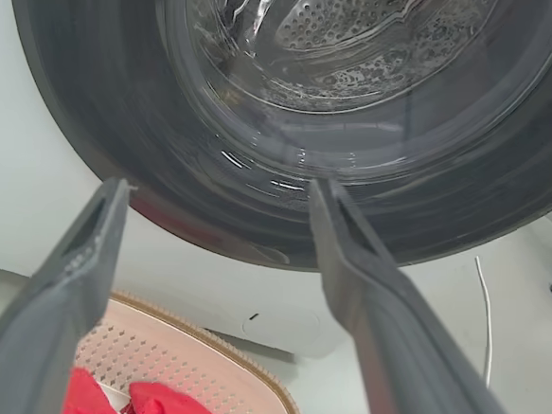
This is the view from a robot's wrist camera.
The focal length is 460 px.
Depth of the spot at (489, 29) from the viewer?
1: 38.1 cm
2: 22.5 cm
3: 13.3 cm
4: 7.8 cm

1

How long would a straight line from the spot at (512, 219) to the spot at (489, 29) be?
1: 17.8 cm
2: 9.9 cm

1

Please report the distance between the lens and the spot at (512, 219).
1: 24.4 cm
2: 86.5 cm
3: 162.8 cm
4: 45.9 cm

4

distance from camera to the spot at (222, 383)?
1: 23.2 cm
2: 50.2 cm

2

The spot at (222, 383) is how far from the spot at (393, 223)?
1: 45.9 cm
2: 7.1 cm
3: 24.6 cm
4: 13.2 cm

3

